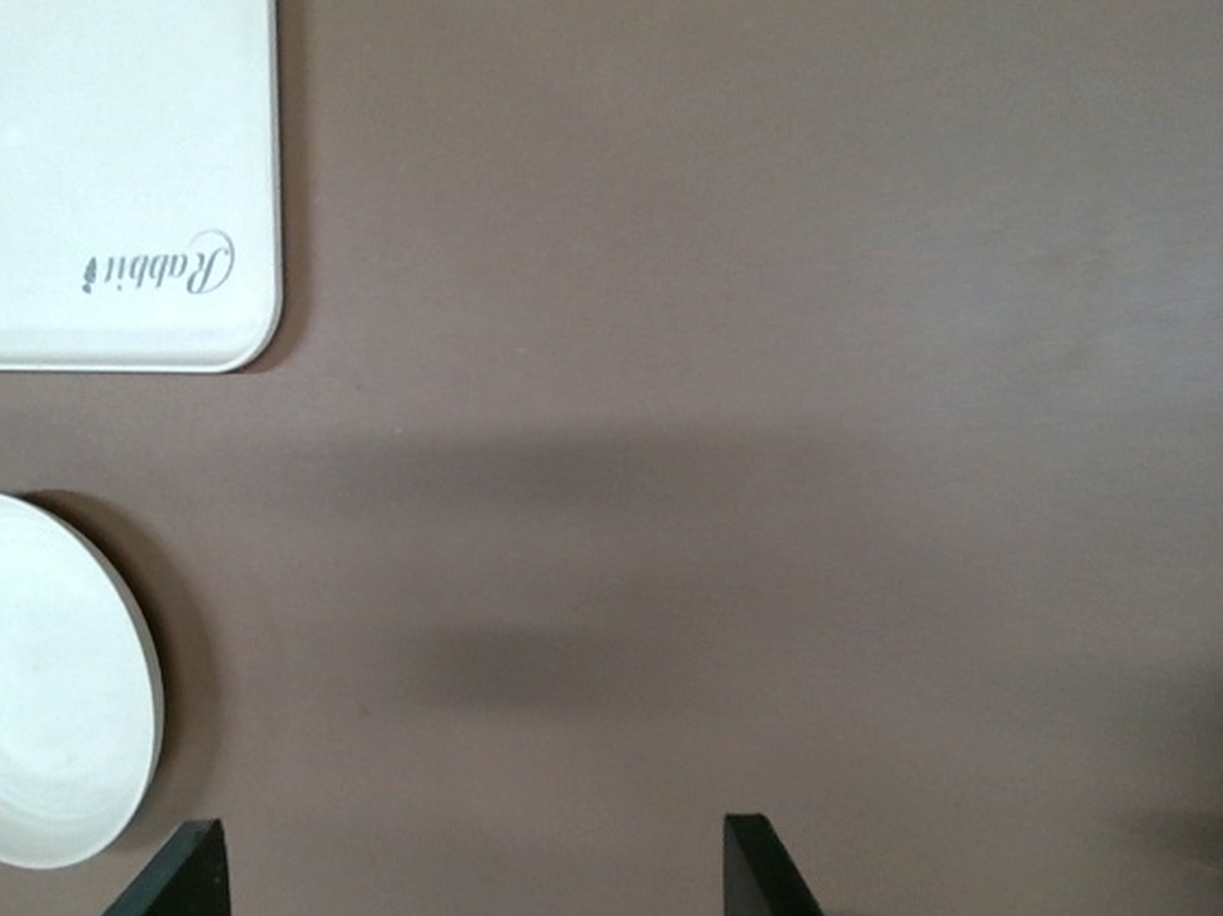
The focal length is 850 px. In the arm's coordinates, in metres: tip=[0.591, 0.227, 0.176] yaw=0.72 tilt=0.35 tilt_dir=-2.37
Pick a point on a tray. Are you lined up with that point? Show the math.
Tray: pixel (51, 196)
Spot straight below the gripper: (655, 621)
Offset right in the image ≈ -0.279 m
Offset up in the image ≈ 0.184 m
Image right, in the arm's axes = (cos(yaw), sin(yaw)) = (cos(0.72), sin(0.72)) = (0.752, 0.659)
Image up, in the arm's axes = (-sin(yaw), cos(yaw)) = (-0.659, 0.752)
Move = offset right · image right + offset up · image up = -0.279 · (0.752, 0.659) + 0.184 · (-0.659, 0.752) = (-0.331, -0.045) m
Goal = tip + move = (0.591, 0.227) + (-0.331, -0.045) = (0.260, 0.182) m
Length of the move = √((-0.331)² + (-0.045)²) = 0.334 m
Lined up (within 0.02 m)? 0.334 ≥ 0.02, so no
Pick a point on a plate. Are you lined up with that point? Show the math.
Plate: pixel (5, 677)
Spot straight below the gripper: (655, 621)
Offset right in the image ≈ -0.351 m
Offset up in the image ≈ -0.055 m
Image right, in the arm's axes = (cos(yaw), sin(yaw)) = (cos(0.72), sin(0.72)) = (0.752, 0.659)
Image up, in the arm's axes = (-sin(yaw), cos(yaw)) = (-0.659, 0.752)
Move = offset right · image right + offset up · image up = -0.351 · (0.752, 0.659) + (-0.055) · (-0.659, 0.752) = (-0.228, -0.273) m
Goal = tip + move = (0.591, 0.227) + (-0.228, -0.273) = (0.363, -0.046) m
Length of the move = √((-0.228)² + (-0.273)²) = 0.356 m
Lined up (within 0.02 m)? 0.356 ≥ 0.02, so no
